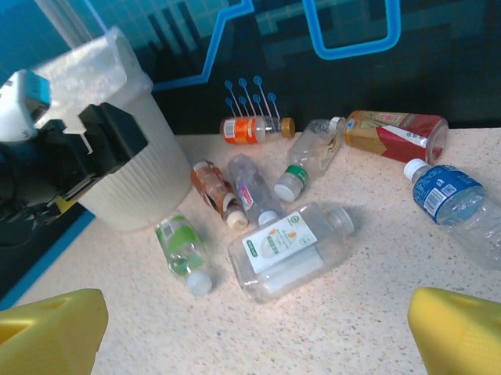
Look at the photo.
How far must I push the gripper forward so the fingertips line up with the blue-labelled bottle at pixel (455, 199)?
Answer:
22.9 cm
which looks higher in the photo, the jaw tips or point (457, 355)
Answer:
the jaw tips
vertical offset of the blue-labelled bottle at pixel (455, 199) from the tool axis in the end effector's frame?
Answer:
8.5 cm down
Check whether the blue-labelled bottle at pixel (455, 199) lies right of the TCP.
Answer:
yes
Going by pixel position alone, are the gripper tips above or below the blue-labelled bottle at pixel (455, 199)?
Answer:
below
